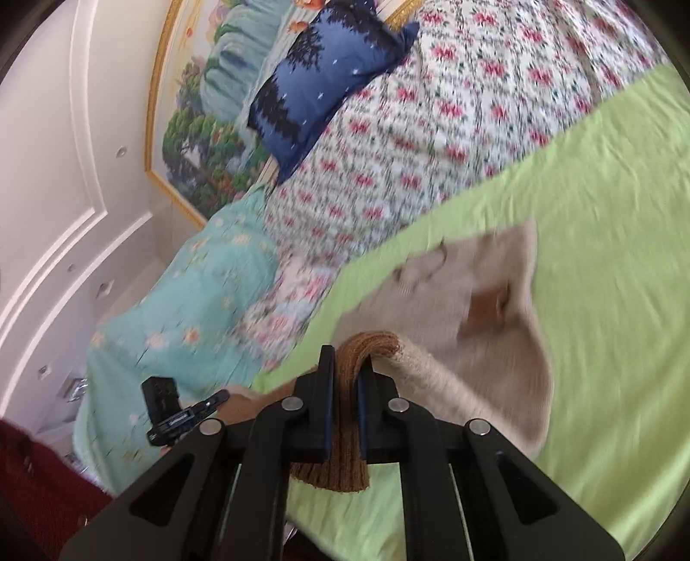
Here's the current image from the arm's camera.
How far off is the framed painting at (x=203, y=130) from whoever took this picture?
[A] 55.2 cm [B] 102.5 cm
B

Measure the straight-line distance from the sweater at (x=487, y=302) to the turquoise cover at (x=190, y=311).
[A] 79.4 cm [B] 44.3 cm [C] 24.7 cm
A

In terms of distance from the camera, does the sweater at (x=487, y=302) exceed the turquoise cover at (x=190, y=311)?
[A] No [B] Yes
A

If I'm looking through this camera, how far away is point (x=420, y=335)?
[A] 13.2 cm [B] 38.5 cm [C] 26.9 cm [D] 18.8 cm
B

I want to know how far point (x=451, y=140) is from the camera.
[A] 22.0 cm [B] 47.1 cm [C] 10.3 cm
B

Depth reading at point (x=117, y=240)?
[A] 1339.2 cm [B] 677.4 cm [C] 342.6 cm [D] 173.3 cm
D

